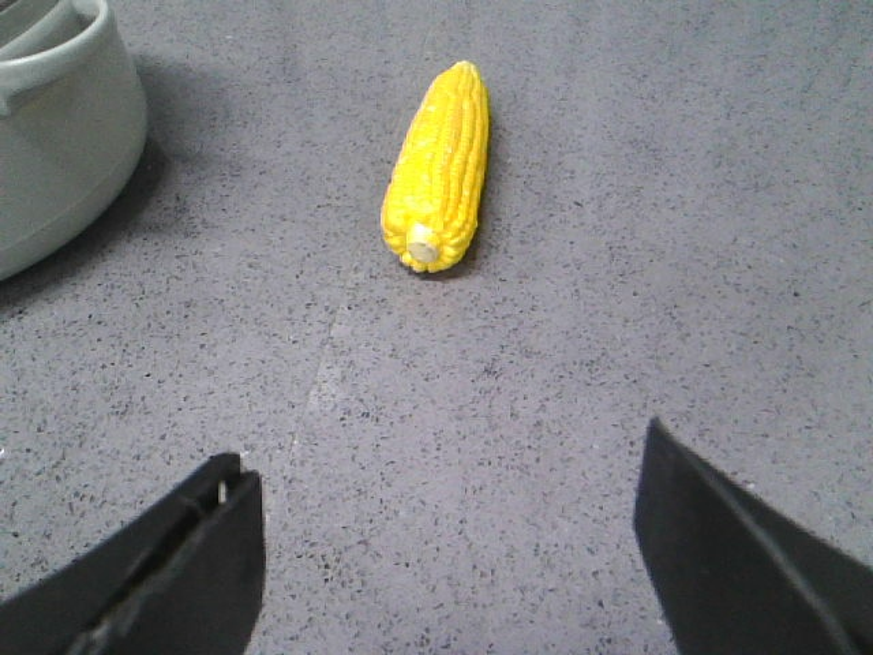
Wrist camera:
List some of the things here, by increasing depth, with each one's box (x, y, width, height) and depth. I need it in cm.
gray pot: [0, 0, 146, 280]; 33.4 cm
yellow corn cob: [382, 61, 106, 212]; 34.0 cm

